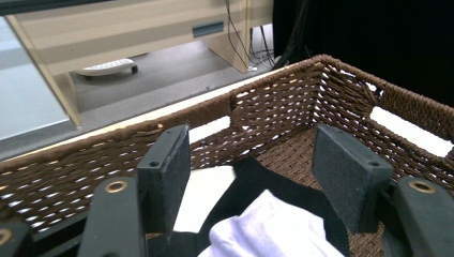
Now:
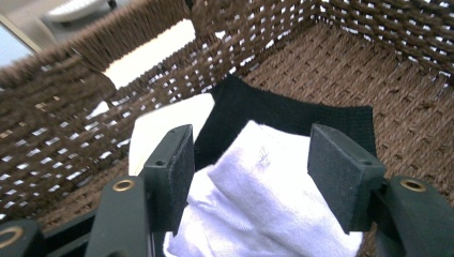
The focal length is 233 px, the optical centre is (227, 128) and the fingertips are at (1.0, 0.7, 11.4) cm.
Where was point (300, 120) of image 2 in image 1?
[295, 196]
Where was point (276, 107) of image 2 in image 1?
[279, 183]
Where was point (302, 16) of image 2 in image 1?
[300, 122]
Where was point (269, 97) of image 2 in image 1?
[274, 176]
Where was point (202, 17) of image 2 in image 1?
[237, 116]
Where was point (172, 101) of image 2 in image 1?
[202, 166]
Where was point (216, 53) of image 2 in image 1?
[240, 138]
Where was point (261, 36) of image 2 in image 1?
[271, 132]
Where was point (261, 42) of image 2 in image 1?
[270, 135]
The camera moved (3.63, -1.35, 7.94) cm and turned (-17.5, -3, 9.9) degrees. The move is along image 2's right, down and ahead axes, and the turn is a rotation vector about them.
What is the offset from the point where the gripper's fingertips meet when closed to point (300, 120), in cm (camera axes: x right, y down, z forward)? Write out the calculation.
In image 1: (295, 196)
Lens distortion: small
Corrected for the turn = (295, 196) rotated by (17.5, 3, -9.9) degrees = (310, 110)
Shift in x = 310 - 300 = 10 px
Pixels from centre = 310 - 227 = 83 px
Depth = (focal length × move right - pixels from centre × move ahead) / shift = (233 × 3.63 - 83 × 7.94) / 10 = (845.79 - 659.02) / 10 = 186.77 / 10 = 18.7 cm
Right of the camera = (x - centre x) × depth / focal length = (300 - 227) × 18.7 / 233 = 5.9 cm
Down from the camera = (y - centre y) × depth / focal length = (120 - 128) × 18.7 / 233 = -0.6 cm
Offset = (right, down, depth) - fingertips = (5.9, -0.6, 18.7) - (1.0, 0.7, 11.4) = (4.9, -1.3, 7.3) cm
Between the fingers? no
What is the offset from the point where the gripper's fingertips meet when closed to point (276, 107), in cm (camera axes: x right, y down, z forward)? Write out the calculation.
In image 1: (279, 183)
Lens distortion: small
Corrected for the turn = (279, 183) rotated by (17.5, 3, -9.9) degrees = (293, 101)
Shift in x = 293 - 276 = 17 px
Pixels from centre = 293 - 227 = 66 px
Depth = (focal length × move right - pixels from centre × move ahead) / shift = (233 × 3.63 - 66 × 7.94) / 17 = (845.79 - 524.04) / 17 = 321.75 / 17 = 18.9 cm
Right of the camera = (x - centre x) × depth / focal length = (276 - 227) × 18.9 / 233 = 4.0 cm
Down from the camera = (y - centre y) × depth / focal length = (107 - 128) × 18.9 / 233 = -1.7 cm
Offset = (right, down, depth) - fingertips = (4.0, -1.7, 18.9) - (1.0, 0.7, 11.4) = (3.0, -2.4, 7.5) cm
Between the fingers? no
